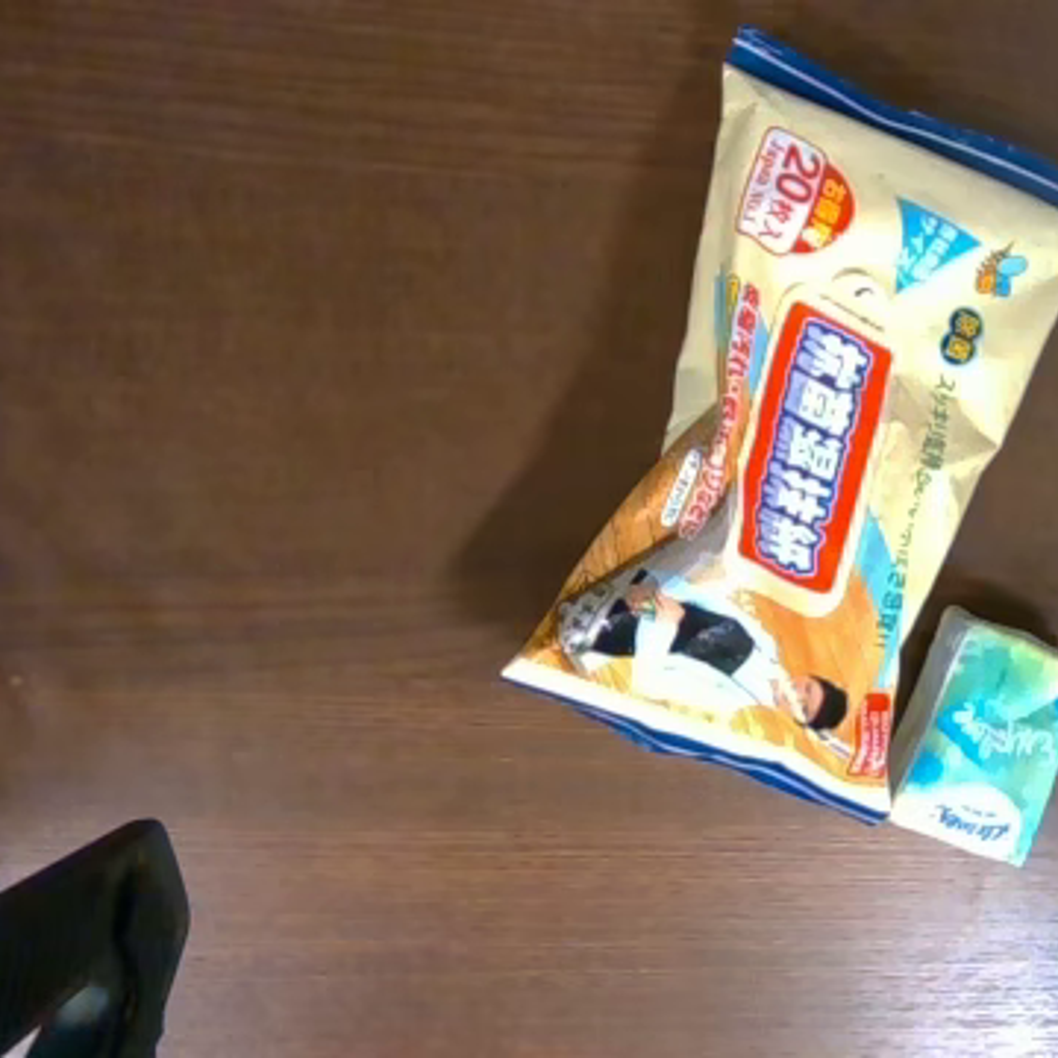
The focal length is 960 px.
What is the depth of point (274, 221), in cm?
31.2
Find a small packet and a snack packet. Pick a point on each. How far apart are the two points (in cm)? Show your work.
Small packet: pixel (997, 700), depth ≈ 31.6 cm
Snack packet: pixel (900, 236), depth ≈ 30.0 cm
Gap in the image plane ≈ 15.3 cm
Depth gap = 31.6 − 30.0 = 1.6 cm
Distance = √(gap in the image plane² + depth gap²) = √(15.3² + 1.6²) = 15.4 cm
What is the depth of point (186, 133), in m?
0.308
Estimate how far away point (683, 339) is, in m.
0.326
